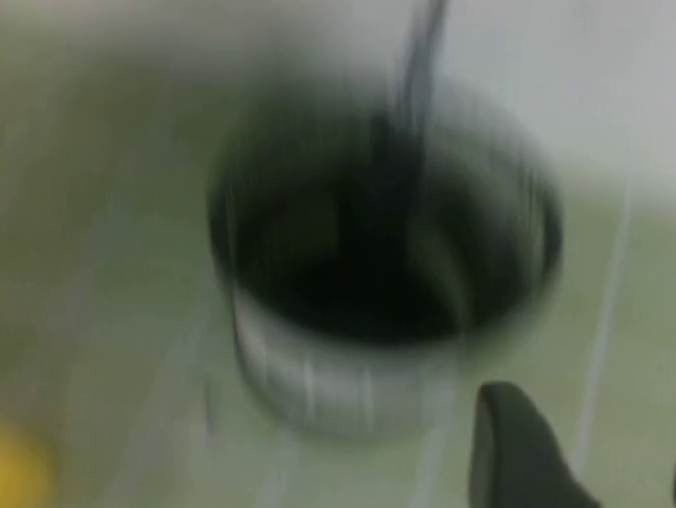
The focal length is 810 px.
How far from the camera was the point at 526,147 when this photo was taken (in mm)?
333

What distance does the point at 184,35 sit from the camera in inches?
13.83

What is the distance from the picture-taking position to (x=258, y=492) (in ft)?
0.865

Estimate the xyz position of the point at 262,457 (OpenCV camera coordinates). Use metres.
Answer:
(-0.025, 0.068, 0.269)

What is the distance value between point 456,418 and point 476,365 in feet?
0.070

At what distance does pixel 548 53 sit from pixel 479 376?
113 millimetres

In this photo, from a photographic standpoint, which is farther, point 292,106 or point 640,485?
point 292,106

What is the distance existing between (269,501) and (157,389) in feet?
0.178

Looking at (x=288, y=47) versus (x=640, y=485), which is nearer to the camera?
(x=640, y=485)

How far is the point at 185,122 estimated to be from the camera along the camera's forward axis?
33.0cm

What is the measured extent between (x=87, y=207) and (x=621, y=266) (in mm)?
204

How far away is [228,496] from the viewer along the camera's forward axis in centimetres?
26.2

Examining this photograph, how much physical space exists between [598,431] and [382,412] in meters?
0.078

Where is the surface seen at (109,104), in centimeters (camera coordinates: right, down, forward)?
(-9.3, -6.1, 33.0)

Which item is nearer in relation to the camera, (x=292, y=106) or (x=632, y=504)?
(x=632, y=504)

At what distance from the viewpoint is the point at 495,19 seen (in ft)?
0.920

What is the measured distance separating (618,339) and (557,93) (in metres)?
0.091

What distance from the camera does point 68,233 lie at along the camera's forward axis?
0.300 metres

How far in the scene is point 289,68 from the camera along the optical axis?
346 millimetres

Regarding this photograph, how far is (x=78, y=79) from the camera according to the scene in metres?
0.335

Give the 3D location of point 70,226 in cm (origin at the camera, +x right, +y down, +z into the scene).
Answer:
(-10.0, -1.0, 30.2)
